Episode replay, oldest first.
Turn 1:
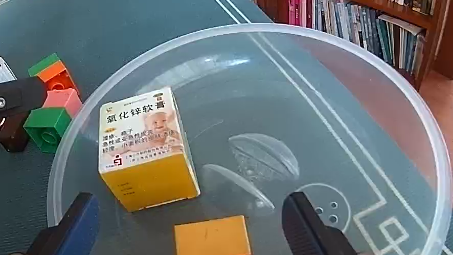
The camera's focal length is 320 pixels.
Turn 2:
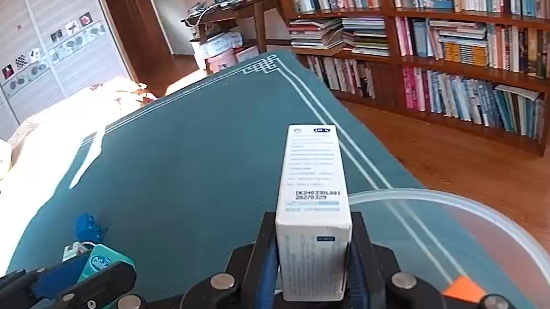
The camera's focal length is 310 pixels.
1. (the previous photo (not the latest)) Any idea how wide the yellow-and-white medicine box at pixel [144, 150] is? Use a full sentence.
The true width of the yellow-and-white medicine box at pixel [144, 150] is 0.046 m.
